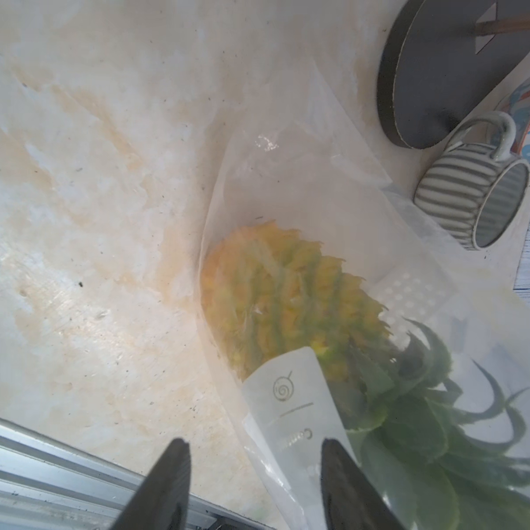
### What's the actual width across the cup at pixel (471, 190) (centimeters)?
9.9 cm.

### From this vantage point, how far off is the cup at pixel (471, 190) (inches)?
11.4 in.

